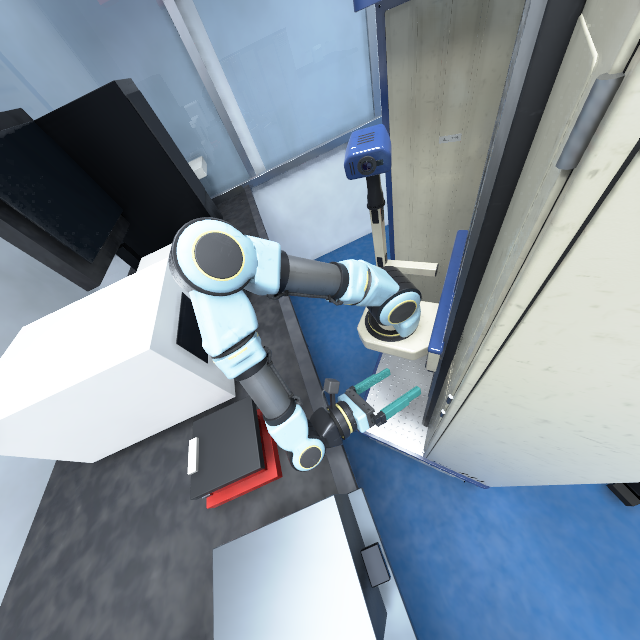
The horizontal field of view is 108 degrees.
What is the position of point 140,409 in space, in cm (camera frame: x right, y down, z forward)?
(-45.2, 22.5, 57.6)

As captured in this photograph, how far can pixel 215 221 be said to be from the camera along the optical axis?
29.1 cm

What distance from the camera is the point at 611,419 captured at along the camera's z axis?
0.236 m

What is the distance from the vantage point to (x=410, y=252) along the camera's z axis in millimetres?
1060

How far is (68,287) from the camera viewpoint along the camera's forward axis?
1.703 m

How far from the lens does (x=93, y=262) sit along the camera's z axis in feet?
2.699

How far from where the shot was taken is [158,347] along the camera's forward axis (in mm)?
474

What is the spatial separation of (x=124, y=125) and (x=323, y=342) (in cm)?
149.0

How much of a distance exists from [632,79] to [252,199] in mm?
1657

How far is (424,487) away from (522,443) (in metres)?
0.941

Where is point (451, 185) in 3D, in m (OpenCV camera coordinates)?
(0.446, -0.456, 0.777)

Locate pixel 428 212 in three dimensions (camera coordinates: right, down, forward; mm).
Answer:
(417, -413, 880)

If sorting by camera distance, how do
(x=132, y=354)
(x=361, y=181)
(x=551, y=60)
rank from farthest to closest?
(x=361, y=181) → (x=132, y=354) → (x=551, y=60)

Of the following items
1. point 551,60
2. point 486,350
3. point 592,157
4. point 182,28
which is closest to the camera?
point 592,157

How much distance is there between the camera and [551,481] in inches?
19.49

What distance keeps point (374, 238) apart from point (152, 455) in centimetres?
93.0

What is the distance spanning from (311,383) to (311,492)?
0.784 ft

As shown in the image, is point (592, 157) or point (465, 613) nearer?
point (592, 157)

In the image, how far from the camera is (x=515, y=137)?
0.197 metres

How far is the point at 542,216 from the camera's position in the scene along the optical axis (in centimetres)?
13.5

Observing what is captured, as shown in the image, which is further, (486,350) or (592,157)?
(486,350)

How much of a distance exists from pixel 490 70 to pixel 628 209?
754mm

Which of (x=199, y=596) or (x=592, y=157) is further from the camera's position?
(x=199, y=596)
